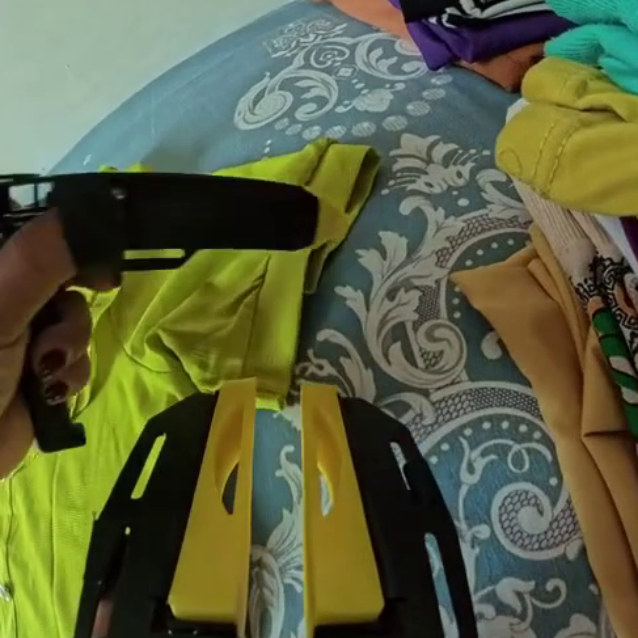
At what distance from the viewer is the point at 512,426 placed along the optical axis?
14.3 cm

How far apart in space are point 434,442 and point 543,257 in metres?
0.098

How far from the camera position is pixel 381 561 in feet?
0.200

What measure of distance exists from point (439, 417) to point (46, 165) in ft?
2.731

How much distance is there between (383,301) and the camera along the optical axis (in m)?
0.193

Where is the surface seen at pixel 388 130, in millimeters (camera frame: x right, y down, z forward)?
(52, -139, 255)

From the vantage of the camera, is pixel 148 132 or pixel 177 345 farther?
pixel 148 132

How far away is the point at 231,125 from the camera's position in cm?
34.8

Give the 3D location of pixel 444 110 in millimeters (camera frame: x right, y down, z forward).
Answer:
(92, -154, 245)

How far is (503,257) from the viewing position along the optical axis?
17.8cm

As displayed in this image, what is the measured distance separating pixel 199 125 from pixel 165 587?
0.437m

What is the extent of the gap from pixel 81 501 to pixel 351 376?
0.735 ft

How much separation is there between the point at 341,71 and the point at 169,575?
0.398 metres

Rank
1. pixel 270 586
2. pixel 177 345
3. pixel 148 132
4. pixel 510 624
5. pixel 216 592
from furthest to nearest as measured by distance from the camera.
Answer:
1. pixel 148 132
2. pixel 177 345
3. pixel 270 586
4. pixel 510 624
5. pixel 216 592

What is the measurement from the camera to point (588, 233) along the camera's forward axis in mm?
123

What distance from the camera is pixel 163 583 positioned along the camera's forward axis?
51mm

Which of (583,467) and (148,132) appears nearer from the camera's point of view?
(583,467)

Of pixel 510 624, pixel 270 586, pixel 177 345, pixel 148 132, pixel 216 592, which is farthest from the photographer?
pixel 148 132

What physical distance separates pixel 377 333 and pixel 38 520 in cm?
32.1

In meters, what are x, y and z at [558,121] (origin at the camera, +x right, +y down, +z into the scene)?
(0.075, -0.065, 0.096)

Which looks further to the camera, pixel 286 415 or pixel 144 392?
pixel 144 392

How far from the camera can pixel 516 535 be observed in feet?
0.398

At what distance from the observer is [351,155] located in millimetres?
227
